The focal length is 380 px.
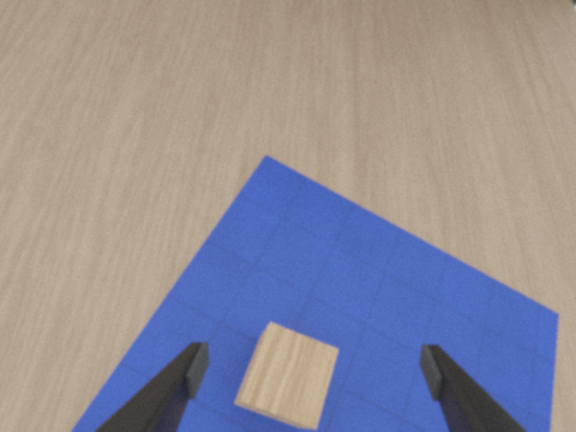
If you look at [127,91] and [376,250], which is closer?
[376,250]

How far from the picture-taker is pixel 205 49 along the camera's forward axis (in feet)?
1.352

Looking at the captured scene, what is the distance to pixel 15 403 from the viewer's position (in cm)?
24.6

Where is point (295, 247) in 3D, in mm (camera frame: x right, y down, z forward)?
(7, 27, 325)

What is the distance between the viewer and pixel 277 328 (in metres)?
0.244

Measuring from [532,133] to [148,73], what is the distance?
45.5 centimetres

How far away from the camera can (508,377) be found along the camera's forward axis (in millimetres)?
307

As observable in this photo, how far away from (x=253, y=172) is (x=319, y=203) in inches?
2.61

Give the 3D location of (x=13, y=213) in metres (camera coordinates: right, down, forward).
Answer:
(-0.198, -0.002, 0.298)

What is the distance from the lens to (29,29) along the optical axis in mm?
378

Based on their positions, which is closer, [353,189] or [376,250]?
[376,250]

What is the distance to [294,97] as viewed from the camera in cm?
40.7

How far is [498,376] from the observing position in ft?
1.003

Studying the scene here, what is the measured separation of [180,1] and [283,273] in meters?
0.332

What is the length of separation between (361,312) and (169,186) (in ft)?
0.628

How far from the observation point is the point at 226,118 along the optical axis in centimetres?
37.6

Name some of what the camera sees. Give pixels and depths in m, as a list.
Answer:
- cube (288, 377): 0.232 m
